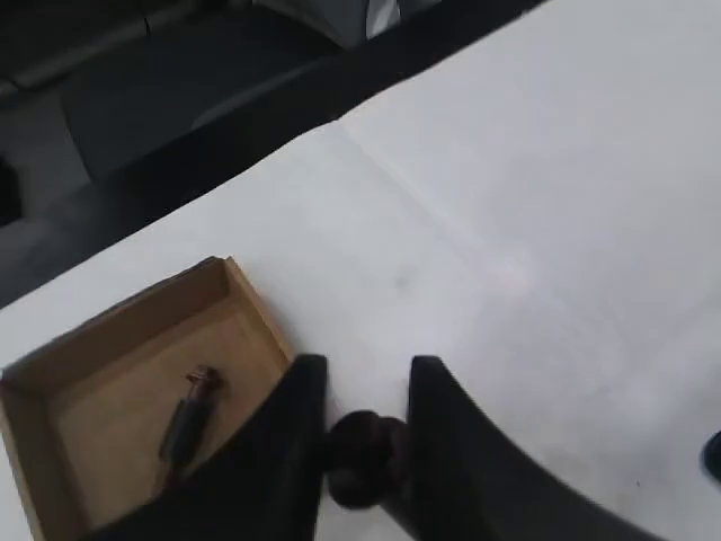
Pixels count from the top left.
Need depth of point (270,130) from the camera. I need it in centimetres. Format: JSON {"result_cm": 48.5}
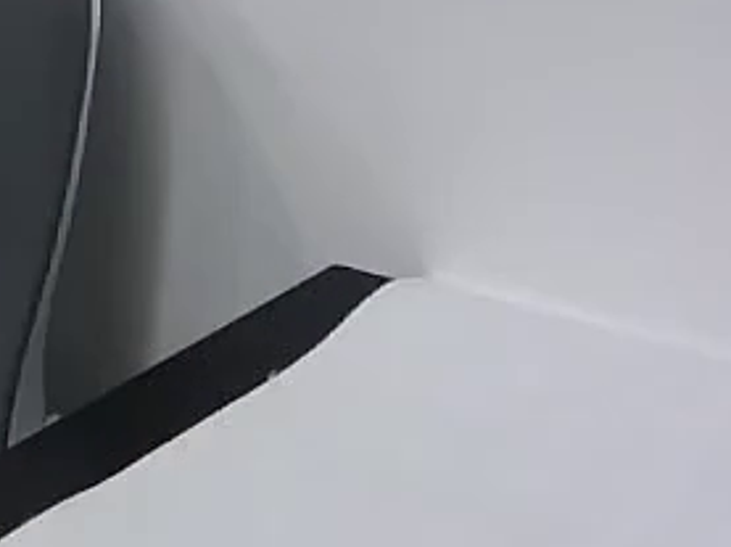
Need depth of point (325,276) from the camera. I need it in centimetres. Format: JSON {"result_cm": 87.9}
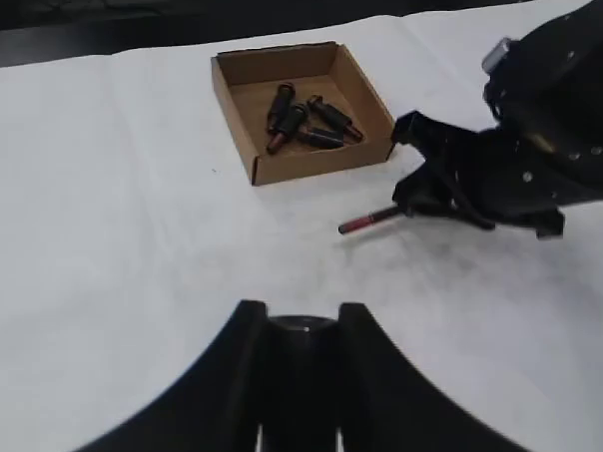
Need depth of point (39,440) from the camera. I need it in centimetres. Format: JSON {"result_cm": 31.7}
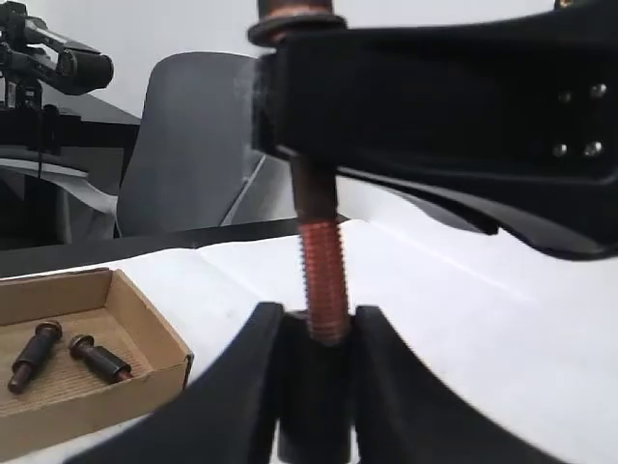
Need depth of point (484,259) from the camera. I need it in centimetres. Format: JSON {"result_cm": 78.2}
